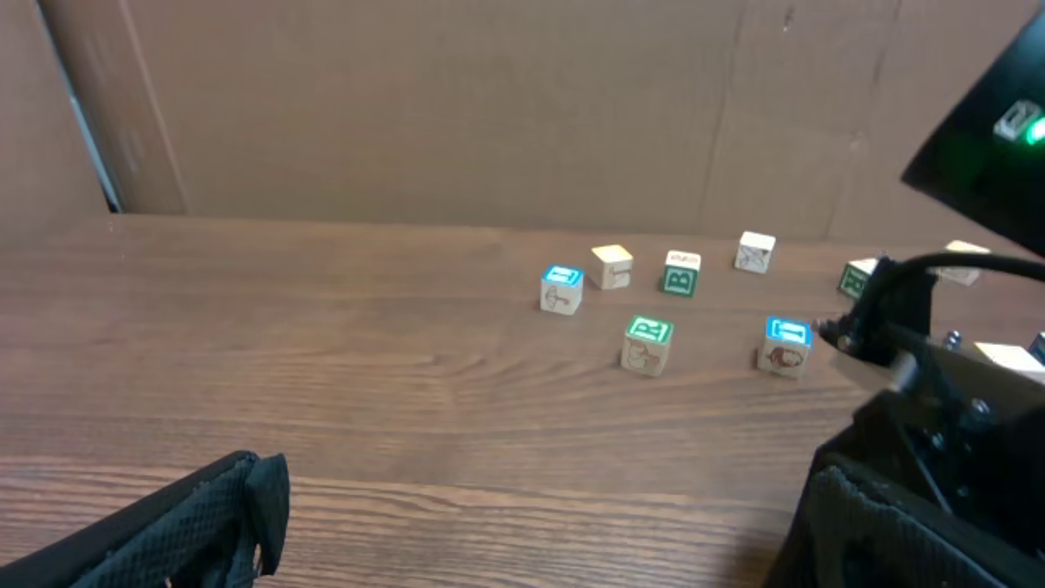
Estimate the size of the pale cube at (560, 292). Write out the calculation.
Physical span ≈ 3.9 cm
Endpoints: (558, 312), (565, 266)
Apparent span = √((565 − 558)² + (312 − 266)²) = 47 px
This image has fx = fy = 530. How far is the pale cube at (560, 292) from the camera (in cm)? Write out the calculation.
Distance from the camera = focal length × physical span / apparent span = 530 × 3.9 / 47 = 44.0 cm
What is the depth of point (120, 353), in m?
0.403
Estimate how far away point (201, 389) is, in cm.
36.8
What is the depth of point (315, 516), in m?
0.281
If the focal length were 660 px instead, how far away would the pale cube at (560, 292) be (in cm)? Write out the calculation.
Distance from the camera = focal length × physical span / apparent span = 660 × 3.9 / 47 = 54.8 cm
